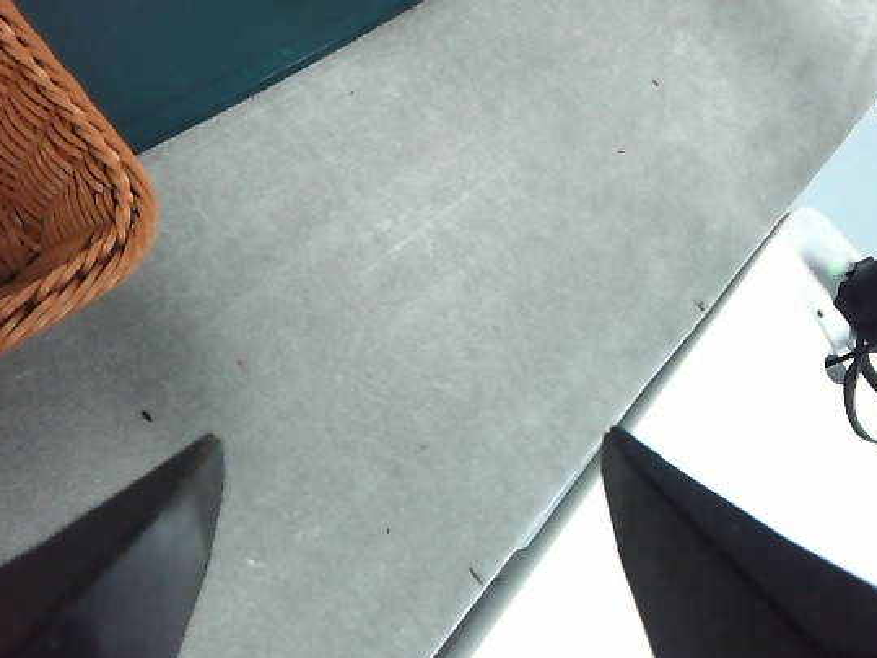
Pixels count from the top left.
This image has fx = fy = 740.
**Question:** Is the gripper currently to the right of the basket at (13, 209), so that it must move left? Yes or no?
**Answer:** yes

**Question:** How far is the basket at (13, 209) beyond where the jaws currently end, along the gripper axis? Report lengths in inches. Number only.
**Answer:** 7.0

